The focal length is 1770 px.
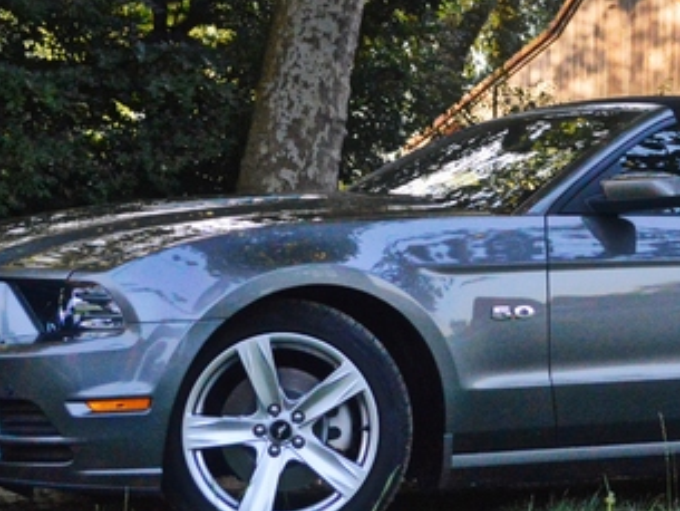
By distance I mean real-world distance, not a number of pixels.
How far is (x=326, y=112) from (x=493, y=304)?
22.0 ft

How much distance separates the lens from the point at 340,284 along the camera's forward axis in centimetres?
548

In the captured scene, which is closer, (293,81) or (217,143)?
(293,81)

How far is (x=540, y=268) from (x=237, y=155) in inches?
372

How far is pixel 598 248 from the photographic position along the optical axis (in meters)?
5.87

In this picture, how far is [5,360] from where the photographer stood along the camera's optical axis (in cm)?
526

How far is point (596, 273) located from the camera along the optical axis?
5.84 meters

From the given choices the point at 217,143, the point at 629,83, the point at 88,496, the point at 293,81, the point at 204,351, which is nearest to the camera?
the point at 204,351

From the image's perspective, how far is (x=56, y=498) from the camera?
677 centimetres

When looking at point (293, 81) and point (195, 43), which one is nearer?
point (293, 81)

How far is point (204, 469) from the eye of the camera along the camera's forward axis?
5371 millimetres

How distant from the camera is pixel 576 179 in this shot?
19.7 feet

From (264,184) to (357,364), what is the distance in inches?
266

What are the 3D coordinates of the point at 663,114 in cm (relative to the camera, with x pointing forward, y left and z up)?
(639, -118, 51)

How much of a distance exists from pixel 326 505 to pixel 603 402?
1.04m

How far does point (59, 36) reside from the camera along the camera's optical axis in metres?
14.6

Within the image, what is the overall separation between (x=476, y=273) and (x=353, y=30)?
6.87m

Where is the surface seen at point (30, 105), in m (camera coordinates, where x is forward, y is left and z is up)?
(14.35, 2.47, 1.20)

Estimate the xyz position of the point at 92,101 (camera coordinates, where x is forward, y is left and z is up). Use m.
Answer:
(14.67, 2.02, 1.26)

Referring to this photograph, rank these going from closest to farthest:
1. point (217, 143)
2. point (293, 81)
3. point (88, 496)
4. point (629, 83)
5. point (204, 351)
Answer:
point (204, 351) → point (88, 496) → point (293, 81) → point (217, 143) → point (629, 83)

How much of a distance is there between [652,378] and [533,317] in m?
0.51

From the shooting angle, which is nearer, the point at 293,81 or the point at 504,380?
the point at 504,380

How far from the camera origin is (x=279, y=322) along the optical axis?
5.42 m
